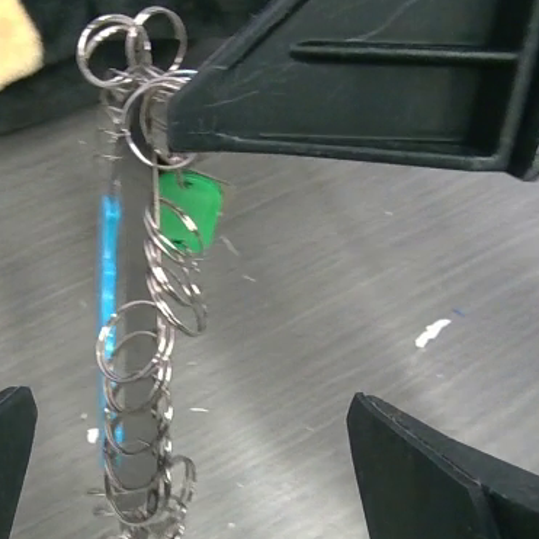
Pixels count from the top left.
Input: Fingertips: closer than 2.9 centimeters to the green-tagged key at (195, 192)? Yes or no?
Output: No
